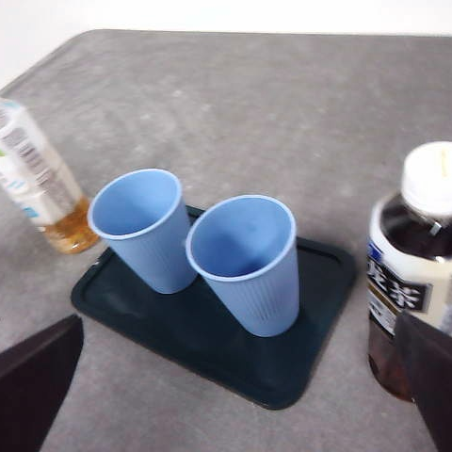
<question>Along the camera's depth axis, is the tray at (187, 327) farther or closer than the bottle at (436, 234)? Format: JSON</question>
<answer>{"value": "farther"}</answer>
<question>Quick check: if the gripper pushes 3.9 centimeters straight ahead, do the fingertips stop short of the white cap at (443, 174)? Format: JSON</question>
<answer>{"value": true}</answer>
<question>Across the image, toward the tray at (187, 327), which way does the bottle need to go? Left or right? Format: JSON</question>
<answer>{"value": "left"}</answer>
